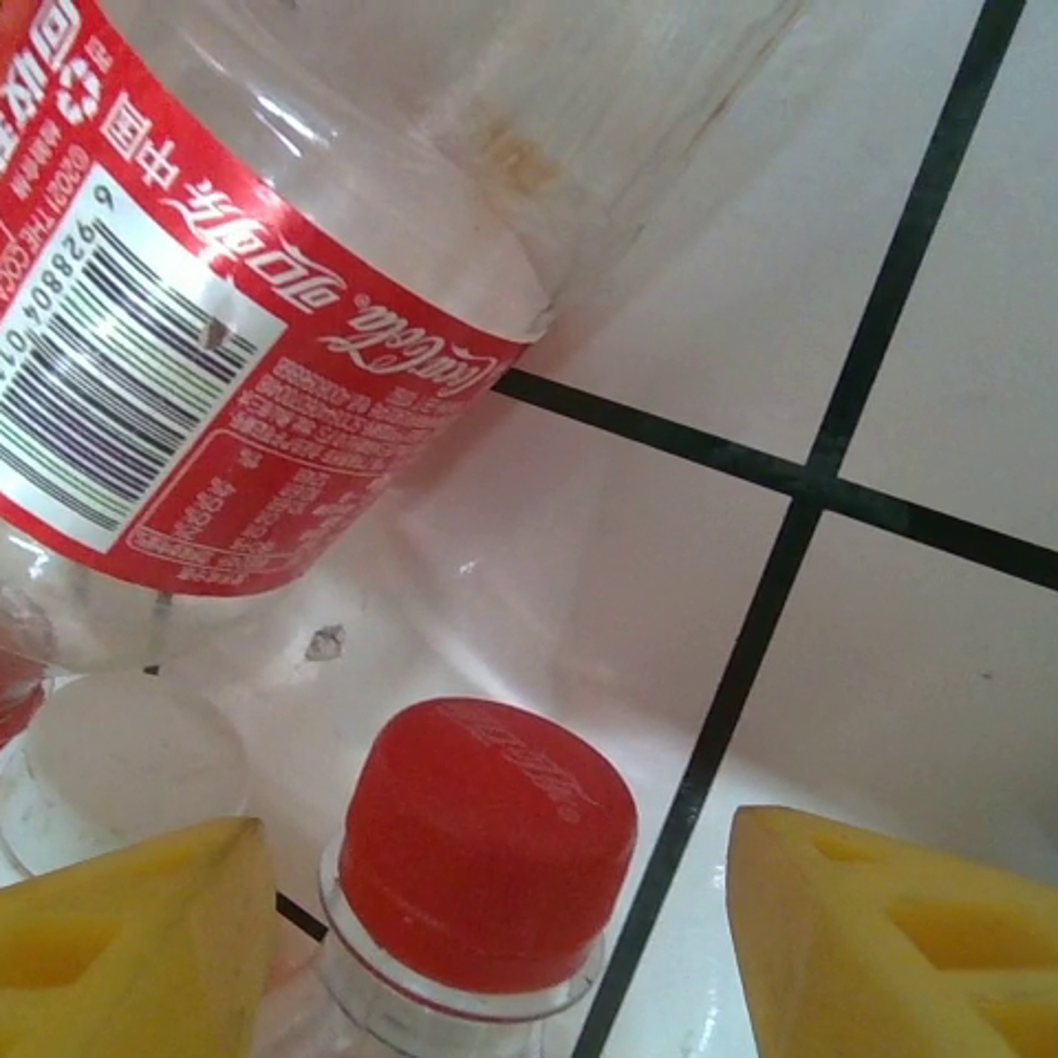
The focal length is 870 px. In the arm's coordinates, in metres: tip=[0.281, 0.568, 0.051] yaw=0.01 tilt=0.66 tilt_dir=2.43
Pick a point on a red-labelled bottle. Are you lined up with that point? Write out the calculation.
Red-labelled bottle: at (195, 331)
Going straight down, the gripper lands at: (496, 859)
Gap right in the picture: about -0.014 m
Gap up in the picture: about 0.053 m
Picture right, in the arm's axes = (cos(yaw), sin(yaw)) = (cos(0.01), sin(0.01)) = (1.000, 0.010)
Picture up, in the arm's axes = (-sin(yaw), cos(yaw)) = (-0.010, 1.000)
Move = gap right * picture right + gap up * picture up = -0.014 * (1.000, 0.010) + 0.053 * (-0.010, 1.000) = (-0.015, 0.053) m
Goal = tip + move = (0.281, 0.568) + (-0.015, 0.053) = (0.266, 0.621) m
Distance to move = sqrt((-0.015)^2 + 0.053^2) = 0.055 m
Lined up (within 0.02 m)? 0.055 >= 0.02, so no
